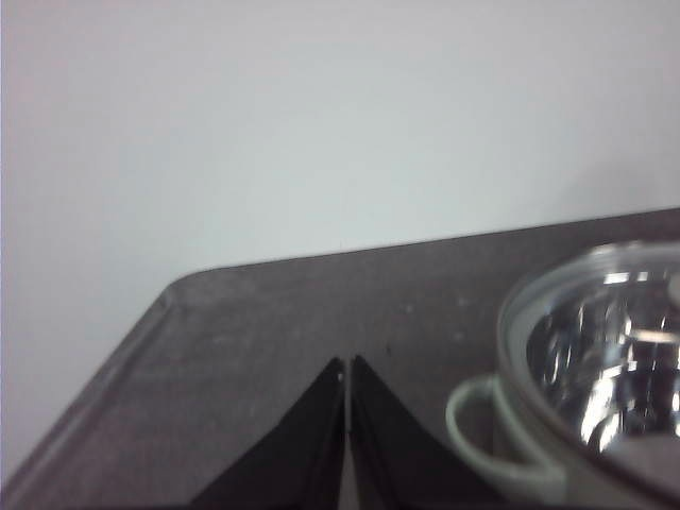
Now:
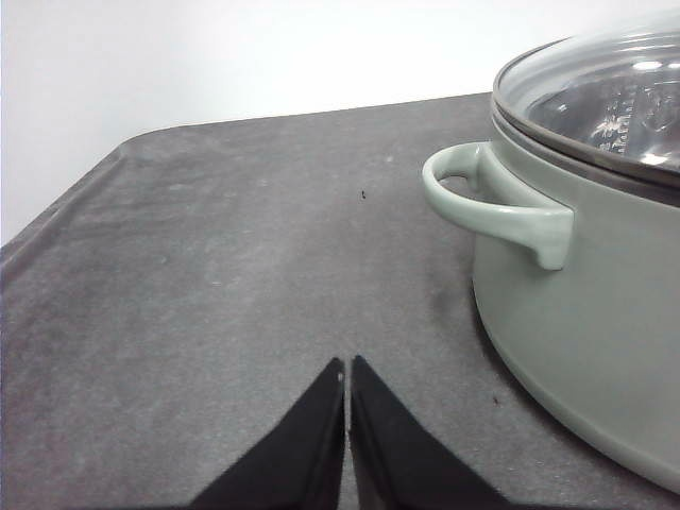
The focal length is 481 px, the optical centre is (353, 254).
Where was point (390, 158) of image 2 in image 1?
[410, 308]
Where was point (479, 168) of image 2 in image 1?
[491, 402]
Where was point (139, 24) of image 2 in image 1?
[188, 188]
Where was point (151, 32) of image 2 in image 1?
[198, 193]
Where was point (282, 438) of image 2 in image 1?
on the gripper
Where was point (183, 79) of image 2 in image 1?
[224, 229]
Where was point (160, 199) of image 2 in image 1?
[206, 353]
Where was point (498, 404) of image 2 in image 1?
out of view
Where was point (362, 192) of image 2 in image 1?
[387, 347]
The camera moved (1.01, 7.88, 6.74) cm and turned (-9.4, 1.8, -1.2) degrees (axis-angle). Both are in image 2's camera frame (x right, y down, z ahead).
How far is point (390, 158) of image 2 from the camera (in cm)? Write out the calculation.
In image 1: (410, 308)
Lens distortion: small
Corrected for the turn = (410, 308) rotated by (9.4, -1.8, 1.2) degrees = (394, 230)
Shift in y = 230 - 158 = 72 px
Pixels from centre = 230 - 254 = -24 px
Depth = (focal length * move down - pixels from centre * move ahead) / shift = (481 * 7.88 - (-24) * 6.74) / 72 = (3790.28 - (-161.76)) / 72 = 3952.04 / 72 = 54.9 cm
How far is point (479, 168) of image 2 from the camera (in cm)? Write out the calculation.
In image 1: (491, 402)
Lens distortion: small
Corrected for the turn = (491, 402) rotated by (9.4, -1.8, 1.2) degrees = (468, 321)
Shift in y = 321 - 168 = 153 px
Pixels from centre = 321 - 254 = 67 px
Depth = (focal length * move down - pixels from centre * move ahead) / shift = (481 * 7.88 - 67 * 6.74) / 153 = (3790.28 - 451.58) / 153 = 3338.7 / 153 = 21.8 cm
